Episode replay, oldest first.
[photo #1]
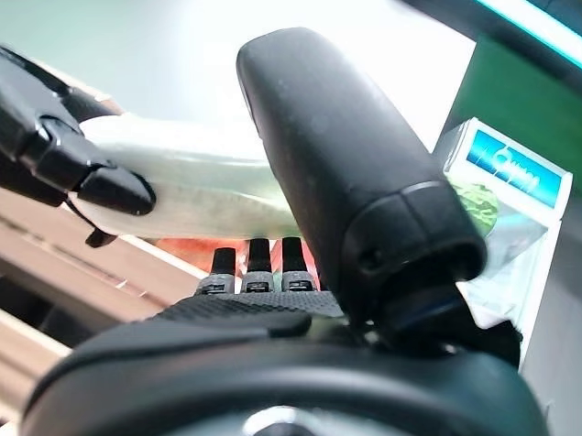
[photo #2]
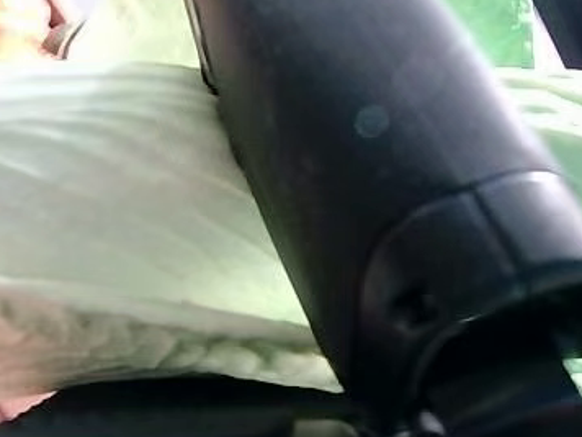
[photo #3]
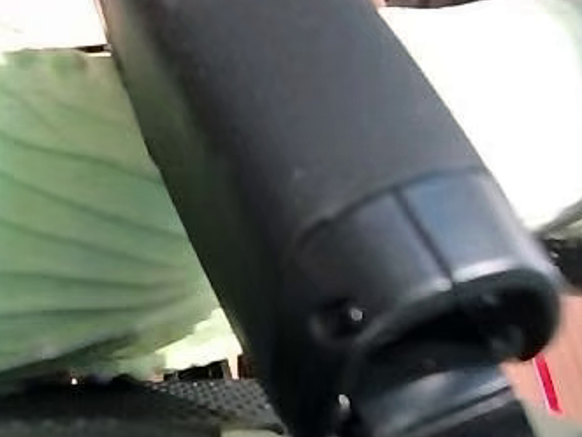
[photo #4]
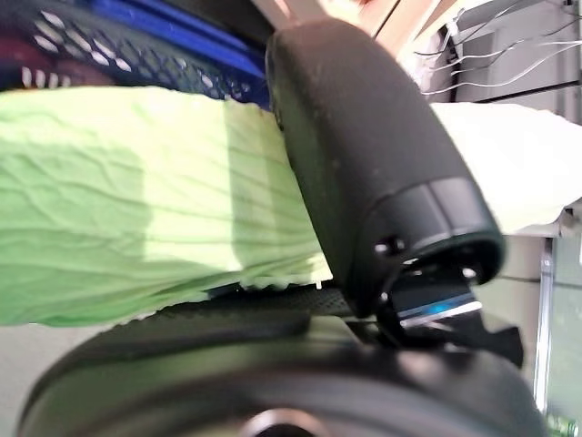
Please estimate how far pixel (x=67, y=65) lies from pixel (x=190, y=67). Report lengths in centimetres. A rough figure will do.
15 cm
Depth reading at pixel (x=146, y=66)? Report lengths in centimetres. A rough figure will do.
37 cm
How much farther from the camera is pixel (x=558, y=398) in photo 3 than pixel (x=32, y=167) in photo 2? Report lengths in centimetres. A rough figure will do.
36 cm
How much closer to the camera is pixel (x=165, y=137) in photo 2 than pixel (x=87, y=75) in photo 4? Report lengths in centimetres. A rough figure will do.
28 cm
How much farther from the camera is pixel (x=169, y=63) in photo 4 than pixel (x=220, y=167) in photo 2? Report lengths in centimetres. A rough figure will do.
28 cm
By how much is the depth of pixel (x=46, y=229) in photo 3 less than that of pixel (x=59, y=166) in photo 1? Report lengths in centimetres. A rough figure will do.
4 cm
